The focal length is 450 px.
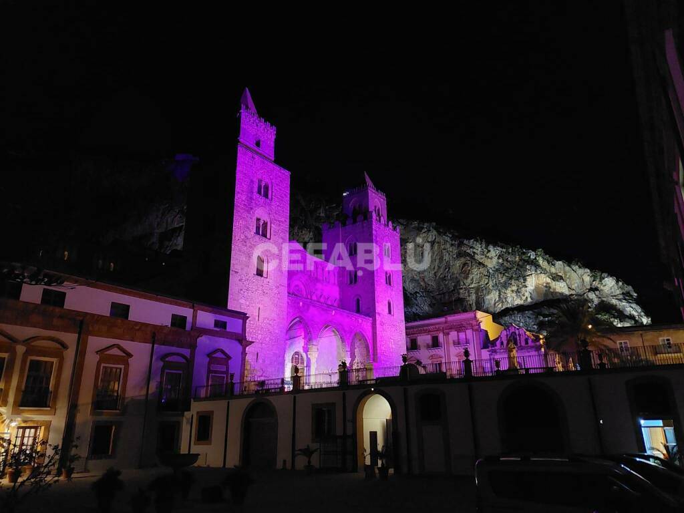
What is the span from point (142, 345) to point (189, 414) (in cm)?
451

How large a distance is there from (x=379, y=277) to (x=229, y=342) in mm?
23883

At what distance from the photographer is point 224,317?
90.1 ft

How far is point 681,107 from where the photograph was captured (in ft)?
30.3

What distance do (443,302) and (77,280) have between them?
42660 millimetres

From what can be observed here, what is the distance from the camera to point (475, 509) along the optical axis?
10.1 metres

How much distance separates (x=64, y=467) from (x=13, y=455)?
11798 mm

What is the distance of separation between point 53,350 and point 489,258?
4661 cm

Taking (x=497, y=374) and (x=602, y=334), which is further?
(x=602, y=334)

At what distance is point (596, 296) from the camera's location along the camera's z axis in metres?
59.0

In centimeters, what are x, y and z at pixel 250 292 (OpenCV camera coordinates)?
(-633, 246, 3095)

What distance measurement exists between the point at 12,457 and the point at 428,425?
1439 cm

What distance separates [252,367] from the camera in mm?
29297

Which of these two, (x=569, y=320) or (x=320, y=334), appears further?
(x=320, y=334)

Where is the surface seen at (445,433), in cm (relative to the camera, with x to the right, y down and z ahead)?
(404, 691, 1758)

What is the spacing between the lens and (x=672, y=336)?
30.0m

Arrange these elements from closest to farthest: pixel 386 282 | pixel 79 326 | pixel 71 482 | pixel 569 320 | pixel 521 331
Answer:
pixel 71 482
pixel 79 326
pixel 569 320
pixel 521 331
pixel 386 282

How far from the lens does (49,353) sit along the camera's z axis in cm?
1925

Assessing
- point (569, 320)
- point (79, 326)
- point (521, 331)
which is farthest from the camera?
point (521, 331)

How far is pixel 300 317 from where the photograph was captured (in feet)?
122

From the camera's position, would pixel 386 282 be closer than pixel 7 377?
No

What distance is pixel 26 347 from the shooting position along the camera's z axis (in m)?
18.6

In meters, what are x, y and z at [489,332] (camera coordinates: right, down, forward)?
(14.79, 7.68, 45.12)
